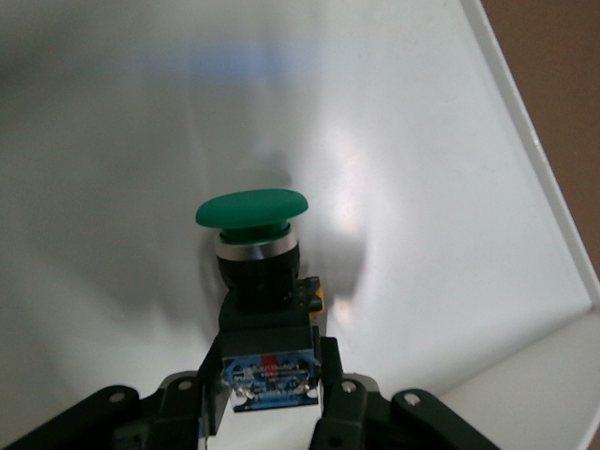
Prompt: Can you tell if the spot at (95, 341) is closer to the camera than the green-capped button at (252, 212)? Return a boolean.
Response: false

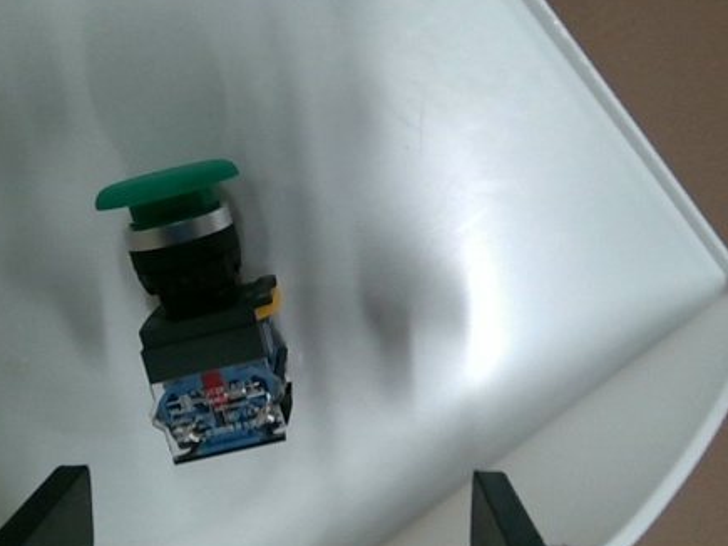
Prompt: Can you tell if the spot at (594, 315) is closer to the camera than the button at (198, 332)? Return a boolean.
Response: false

